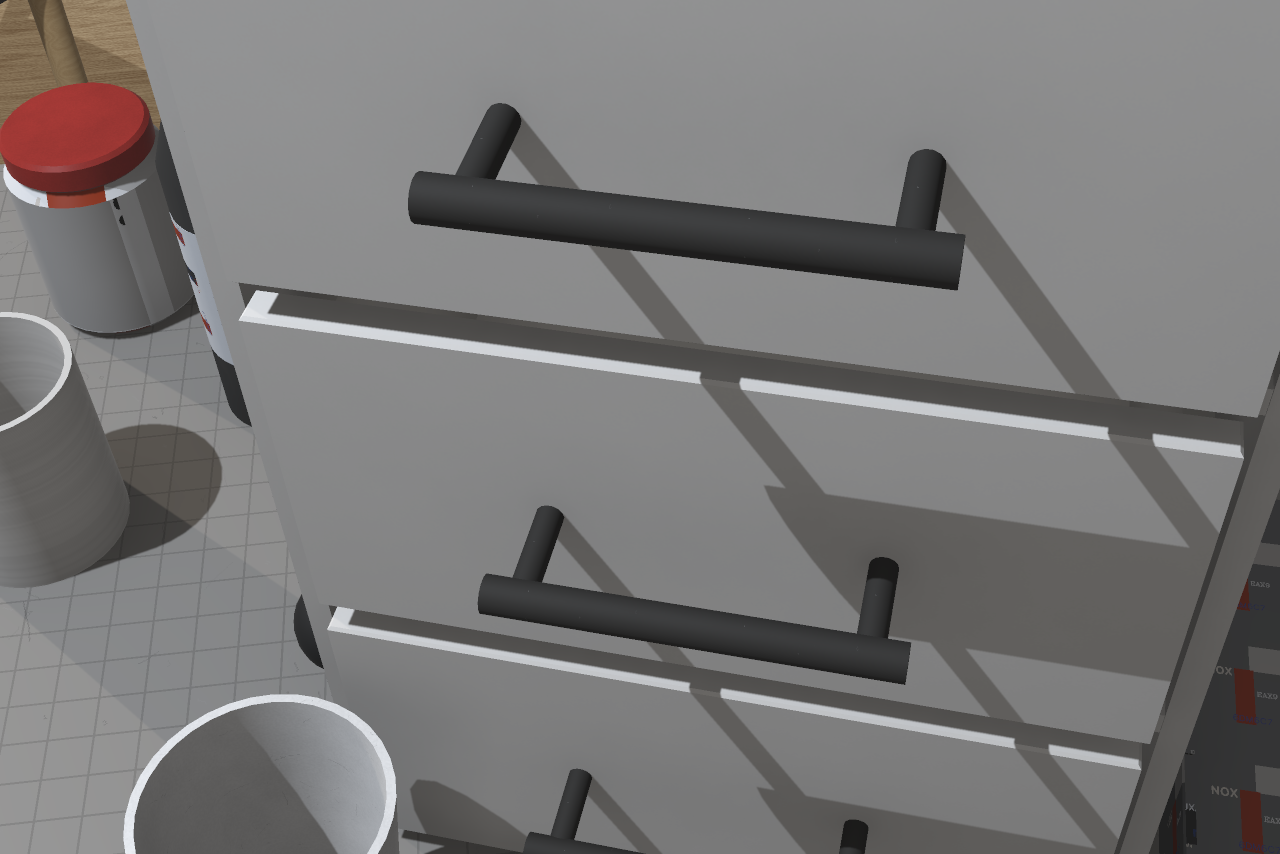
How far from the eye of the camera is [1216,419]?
393mm

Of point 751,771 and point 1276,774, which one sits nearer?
point 751,771

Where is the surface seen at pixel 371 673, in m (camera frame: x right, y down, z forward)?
(-0.087, 0.080, 0.539)

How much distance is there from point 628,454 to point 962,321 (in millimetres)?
101

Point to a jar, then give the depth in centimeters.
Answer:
(95, 206), 75.9 centimeters

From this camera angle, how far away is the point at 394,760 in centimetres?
57.6

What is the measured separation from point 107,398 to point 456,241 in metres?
0.45

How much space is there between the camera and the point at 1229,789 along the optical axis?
1.875 feet

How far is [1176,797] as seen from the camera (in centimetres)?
58.2

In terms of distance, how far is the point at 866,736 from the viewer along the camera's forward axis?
50.0 cm

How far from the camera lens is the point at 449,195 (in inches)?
13.33

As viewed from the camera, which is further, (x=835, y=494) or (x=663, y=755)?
(x=663, y=755)

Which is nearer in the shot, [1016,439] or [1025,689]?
[1016,439]

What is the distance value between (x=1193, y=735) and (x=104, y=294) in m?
0.53

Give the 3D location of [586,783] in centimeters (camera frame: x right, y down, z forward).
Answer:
(-1.8, 11.8, 55.0)

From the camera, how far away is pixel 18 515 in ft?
2.23

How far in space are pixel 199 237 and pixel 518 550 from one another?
124 millimetres

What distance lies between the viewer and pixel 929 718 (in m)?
0.49
